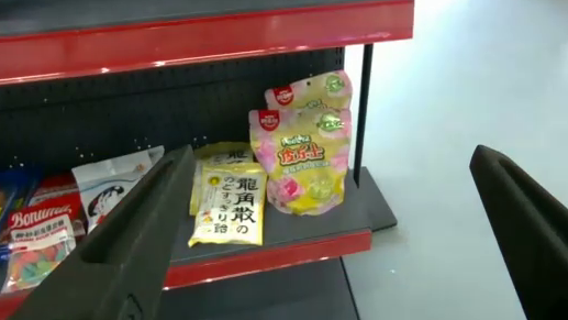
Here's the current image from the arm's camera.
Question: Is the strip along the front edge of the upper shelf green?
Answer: No, it's red.

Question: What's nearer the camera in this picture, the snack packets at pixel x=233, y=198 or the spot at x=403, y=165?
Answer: The snack packets at pixel x=233, y=198

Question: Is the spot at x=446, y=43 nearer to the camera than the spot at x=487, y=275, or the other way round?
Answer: The spot at x=487, y=275

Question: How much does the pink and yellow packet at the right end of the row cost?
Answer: The photo doesn't show a price for it, so I can't tell.

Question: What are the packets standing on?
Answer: A dark shelf with red edging

